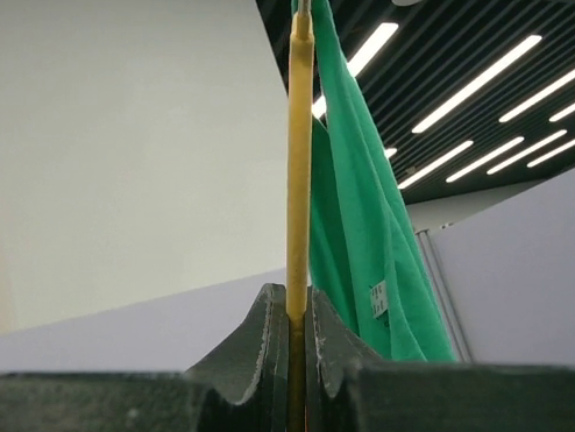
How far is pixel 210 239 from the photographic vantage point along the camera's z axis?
3.487 feet

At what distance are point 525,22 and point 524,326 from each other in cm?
210.9

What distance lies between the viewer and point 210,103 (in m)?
1.191

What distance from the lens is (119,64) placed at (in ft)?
3.683

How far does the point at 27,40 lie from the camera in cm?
105.0

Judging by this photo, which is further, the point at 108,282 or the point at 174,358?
the point at 108,282

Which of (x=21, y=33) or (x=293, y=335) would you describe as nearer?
(x=293, y=335)

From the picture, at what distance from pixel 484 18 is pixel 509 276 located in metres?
1.830

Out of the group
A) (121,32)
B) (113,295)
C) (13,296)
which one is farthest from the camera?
(121,32)

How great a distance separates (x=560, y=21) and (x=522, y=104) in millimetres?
1018

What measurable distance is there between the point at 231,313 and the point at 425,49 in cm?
208.9

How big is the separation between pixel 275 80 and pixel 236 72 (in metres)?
0.112

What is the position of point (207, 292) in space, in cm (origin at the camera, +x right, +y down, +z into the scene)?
(-15.9, 15.4, 91.4)

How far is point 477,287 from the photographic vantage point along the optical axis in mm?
1064

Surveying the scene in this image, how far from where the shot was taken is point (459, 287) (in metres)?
1.116

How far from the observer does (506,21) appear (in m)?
2.405

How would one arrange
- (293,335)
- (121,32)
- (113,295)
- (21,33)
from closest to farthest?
(293,335), (113,295), (21,33), (121,32)

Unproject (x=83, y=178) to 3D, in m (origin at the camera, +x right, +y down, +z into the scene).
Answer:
(-0.432, -0.078, 0.983)

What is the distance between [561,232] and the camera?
87.8 centimetres

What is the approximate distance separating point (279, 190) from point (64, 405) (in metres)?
1.161

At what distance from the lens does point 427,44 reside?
2445 mm

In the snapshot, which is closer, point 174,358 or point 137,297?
point 174,358

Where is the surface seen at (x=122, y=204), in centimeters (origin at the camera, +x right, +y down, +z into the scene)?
(-35.5, -2.4, 100.0)
